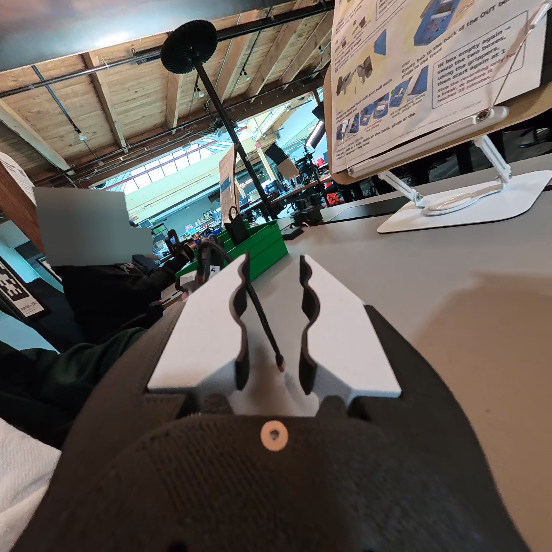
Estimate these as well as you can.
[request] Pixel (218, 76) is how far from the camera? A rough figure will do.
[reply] Approximately 4.99 metres.
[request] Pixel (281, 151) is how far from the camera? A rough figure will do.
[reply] Approximately 2.80 metres.
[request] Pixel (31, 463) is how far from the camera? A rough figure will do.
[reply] Approximately 0.22 metres.
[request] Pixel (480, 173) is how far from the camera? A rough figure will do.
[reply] Approximately 0.50 metres.
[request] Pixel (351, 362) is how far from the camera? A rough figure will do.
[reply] Approximately 0.07 metres.
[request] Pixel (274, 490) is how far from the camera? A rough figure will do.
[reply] Approximately 0.04 metres.
